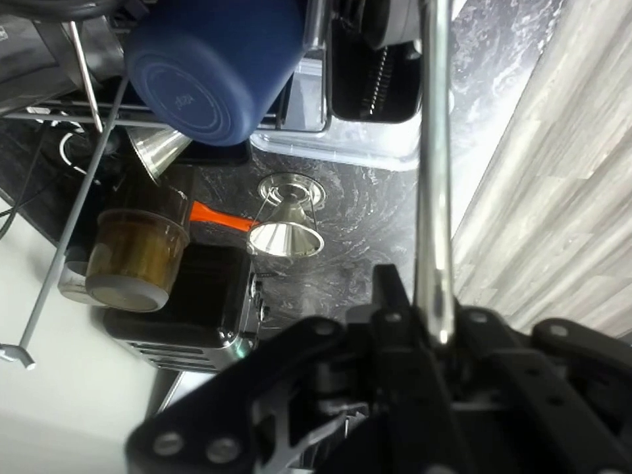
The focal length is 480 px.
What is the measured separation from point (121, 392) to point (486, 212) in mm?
1913

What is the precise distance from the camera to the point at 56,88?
32.4 cm

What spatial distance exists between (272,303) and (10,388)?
1.945 ft

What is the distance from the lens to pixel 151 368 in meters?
1.126

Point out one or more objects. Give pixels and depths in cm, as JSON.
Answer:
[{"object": "long silver butter knife", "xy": [436, 165], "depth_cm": 14.5}, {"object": "blue mug", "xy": [212, 73], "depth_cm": 26.6}]

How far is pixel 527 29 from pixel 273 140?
1.024 ft

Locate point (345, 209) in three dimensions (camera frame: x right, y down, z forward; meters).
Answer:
(0.046, -0.043, 0.753)

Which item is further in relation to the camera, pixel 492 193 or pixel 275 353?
pixel 492 193

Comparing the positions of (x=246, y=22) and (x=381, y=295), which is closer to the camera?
(x=381, y=295)

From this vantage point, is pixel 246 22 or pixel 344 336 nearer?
pixel 344 336

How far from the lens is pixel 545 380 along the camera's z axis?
9.4 centimetres

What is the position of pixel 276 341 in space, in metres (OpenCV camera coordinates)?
(-0.009, 0.025, 0.115)

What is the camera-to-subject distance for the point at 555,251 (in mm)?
2690

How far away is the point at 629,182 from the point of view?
2043mm

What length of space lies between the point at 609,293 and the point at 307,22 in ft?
11.607

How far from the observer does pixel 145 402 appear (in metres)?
1.120

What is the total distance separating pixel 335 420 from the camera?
122 millimetres

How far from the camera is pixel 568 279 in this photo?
9.837 feet
